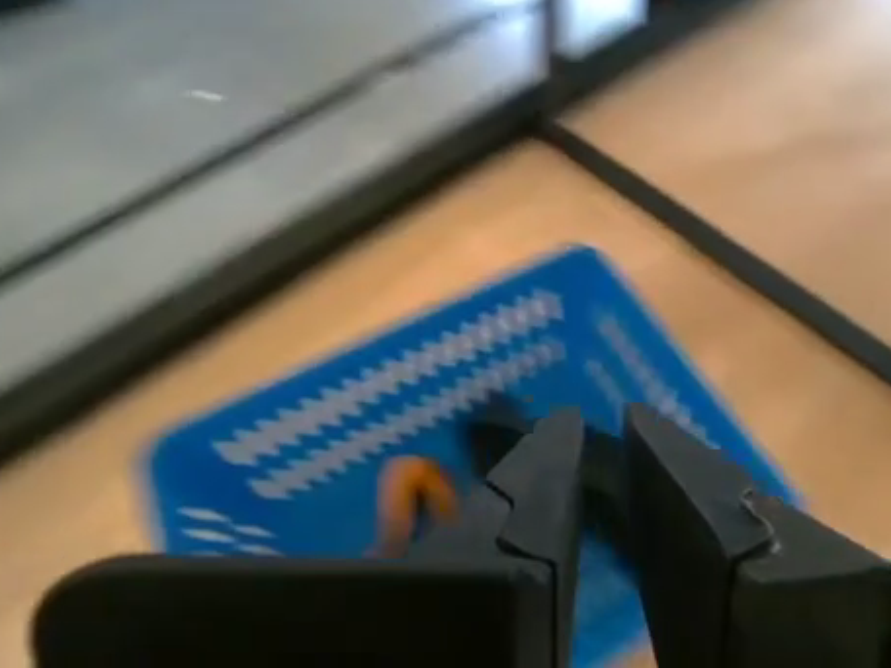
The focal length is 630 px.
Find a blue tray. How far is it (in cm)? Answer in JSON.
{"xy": [553, 338], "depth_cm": 23.9}
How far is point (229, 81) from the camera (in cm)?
179.6
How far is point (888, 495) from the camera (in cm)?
22.2
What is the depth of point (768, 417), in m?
0.241
